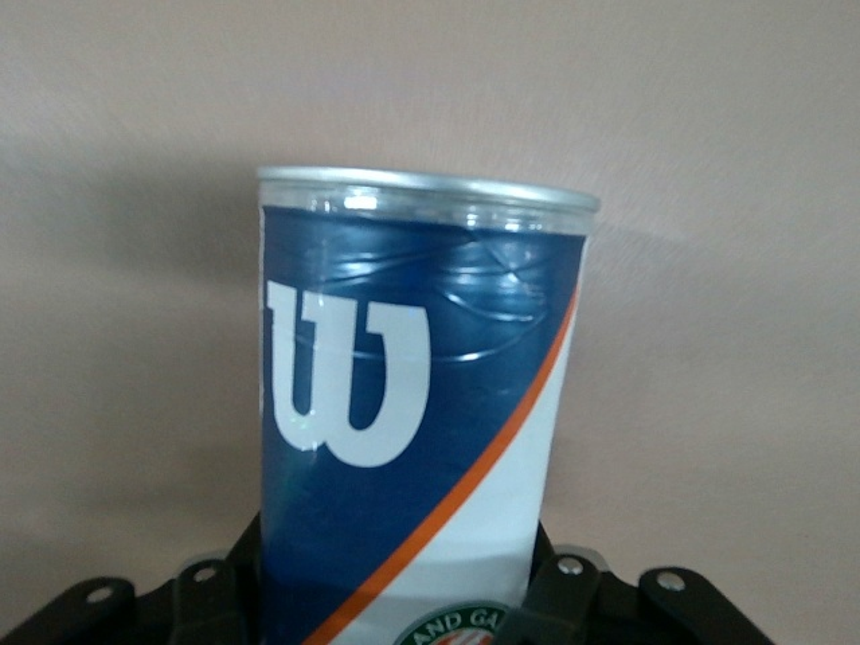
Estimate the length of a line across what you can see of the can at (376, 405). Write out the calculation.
True span ≈ 5.9 cm
Edge pixels: (261, 405), (556, 405)
Apparent span = 556 − 261 = 295 px
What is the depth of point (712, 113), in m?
0.163
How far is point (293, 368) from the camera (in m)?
0.095
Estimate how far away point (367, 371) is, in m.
0.090
